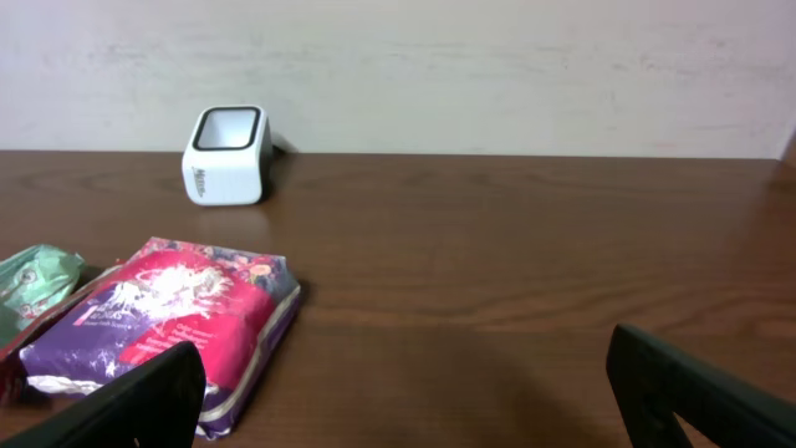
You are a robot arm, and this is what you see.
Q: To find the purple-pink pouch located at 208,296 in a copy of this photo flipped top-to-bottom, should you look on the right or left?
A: left
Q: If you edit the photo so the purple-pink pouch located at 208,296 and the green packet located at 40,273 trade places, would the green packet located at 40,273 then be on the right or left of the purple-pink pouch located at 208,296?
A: right
